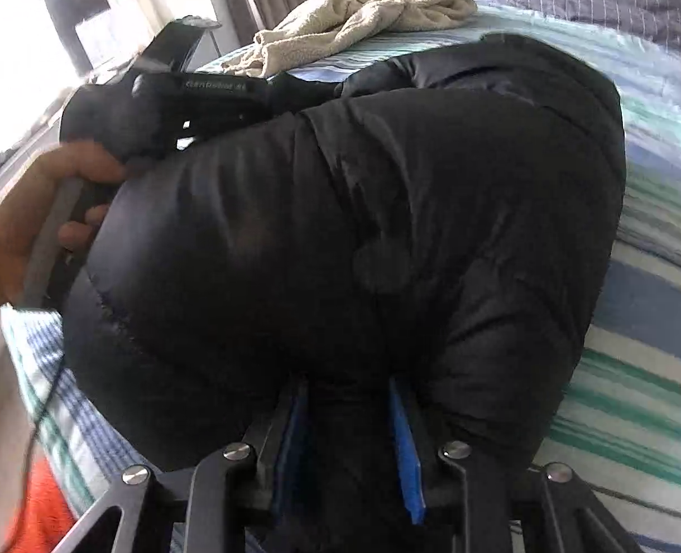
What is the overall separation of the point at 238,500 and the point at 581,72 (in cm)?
27.8

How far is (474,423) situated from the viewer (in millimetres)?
96

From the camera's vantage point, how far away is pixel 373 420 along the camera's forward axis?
0.350 feet

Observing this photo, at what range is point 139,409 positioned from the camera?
0.107 meters

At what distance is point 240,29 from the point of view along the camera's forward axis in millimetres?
1642

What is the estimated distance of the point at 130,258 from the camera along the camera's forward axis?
4.44 inches

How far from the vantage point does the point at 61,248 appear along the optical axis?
0.156 metres

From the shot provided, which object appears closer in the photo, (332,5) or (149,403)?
(149,403)

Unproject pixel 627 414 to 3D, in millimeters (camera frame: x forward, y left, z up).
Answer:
(113, -140, -65)

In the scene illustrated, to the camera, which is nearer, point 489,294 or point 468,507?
point 468,507

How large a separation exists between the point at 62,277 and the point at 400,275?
0.189 meters

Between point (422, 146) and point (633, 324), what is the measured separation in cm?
15.5

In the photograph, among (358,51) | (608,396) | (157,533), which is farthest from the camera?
(358,51)

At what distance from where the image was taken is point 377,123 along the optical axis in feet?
0.402

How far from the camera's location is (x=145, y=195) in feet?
0.416

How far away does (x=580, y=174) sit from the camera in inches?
4.45

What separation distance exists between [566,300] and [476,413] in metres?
0.053

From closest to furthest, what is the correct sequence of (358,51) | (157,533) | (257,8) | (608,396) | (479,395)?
1. (157,533)
2. (479,395)
3. (608,396)
4. (358,51)
5. (257,8)

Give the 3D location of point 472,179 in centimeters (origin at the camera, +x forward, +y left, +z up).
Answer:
(11.0, -4.6, 3.4)

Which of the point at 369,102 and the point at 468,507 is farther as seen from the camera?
the point at 369,102

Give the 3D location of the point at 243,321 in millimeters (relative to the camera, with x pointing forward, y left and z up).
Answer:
(111, 32, -15)

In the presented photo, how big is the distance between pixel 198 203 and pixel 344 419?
9.2 centimetres

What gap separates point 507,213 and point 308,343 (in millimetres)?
81
